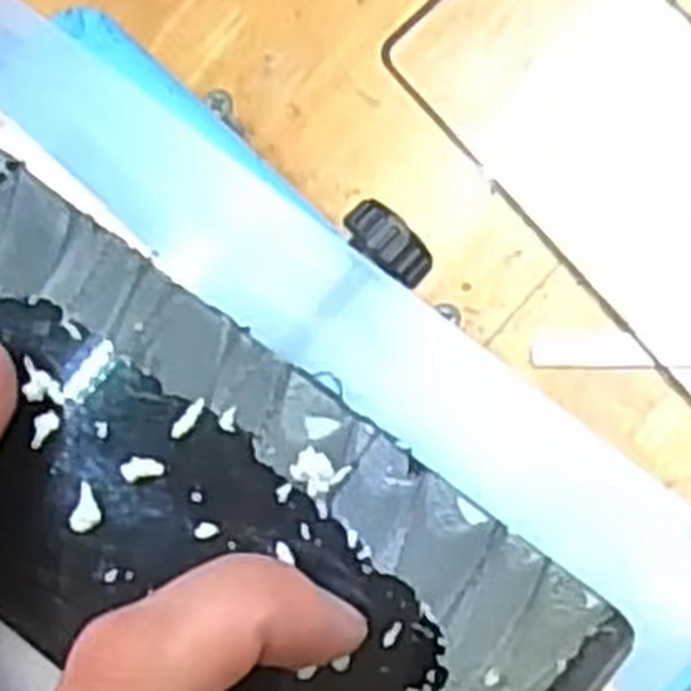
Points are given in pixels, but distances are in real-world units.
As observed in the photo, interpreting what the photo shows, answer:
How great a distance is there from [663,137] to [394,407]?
167 mm

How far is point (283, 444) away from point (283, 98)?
17.2 centimetres

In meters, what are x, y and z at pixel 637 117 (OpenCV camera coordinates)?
(0.082, -0.064, 0.332)

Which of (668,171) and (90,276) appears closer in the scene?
(90,276)

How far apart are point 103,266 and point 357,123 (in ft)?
0.496

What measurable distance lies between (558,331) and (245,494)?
6.02 inches

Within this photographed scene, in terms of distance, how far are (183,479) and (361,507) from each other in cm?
3.3

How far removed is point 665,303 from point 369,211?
140mm

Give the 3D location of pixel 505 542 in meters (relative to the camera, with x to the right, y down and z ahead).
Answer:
(0.027, 0.034, 0.195)

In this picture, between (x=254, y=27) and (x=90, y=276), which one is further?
(x=254, y=27)

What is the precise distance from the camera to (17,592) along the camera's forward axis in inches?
8.22

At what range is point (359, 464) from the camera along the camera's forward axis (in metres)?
0.200

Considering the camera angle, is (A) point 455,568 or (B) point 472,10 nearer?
(A) point 455,568

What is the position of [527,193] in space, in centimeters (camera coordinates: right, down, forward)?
(5.2, -4.3, 33.4)

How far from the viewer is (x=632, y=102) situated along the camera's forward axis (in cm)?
33.2

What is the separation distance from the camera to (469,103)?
33.9 centimetres

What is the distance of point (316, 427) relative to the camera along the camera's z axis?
202mm

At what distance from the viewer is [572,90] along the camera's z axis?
0.334 metres

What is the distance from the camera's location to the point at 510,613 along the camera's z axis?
0.193 meters

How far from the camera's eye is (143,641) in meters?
0.166

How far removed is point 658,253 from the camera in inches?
12.91
